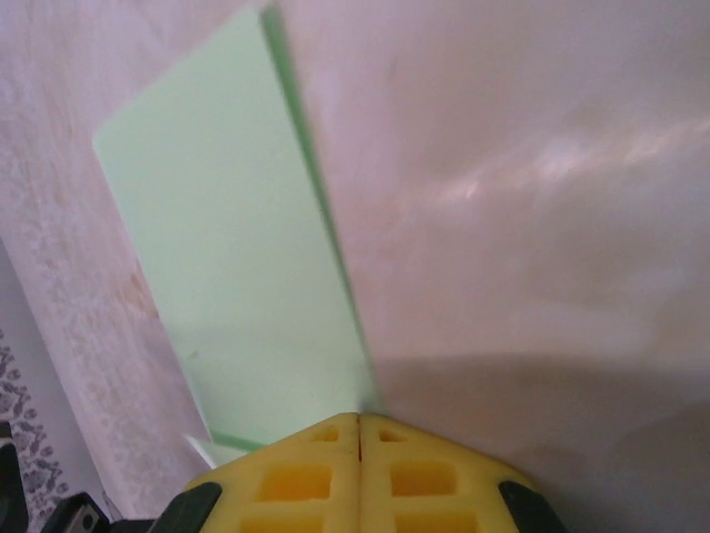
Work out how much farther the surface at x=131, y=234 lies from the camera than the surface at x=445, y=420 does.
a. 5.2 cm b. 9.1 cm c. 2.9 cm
b
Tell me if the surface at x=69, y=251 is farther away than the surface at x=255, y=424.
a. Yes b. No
a
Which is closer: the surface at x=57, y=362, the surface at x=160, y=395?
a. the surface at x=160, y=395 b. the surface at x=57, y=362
a
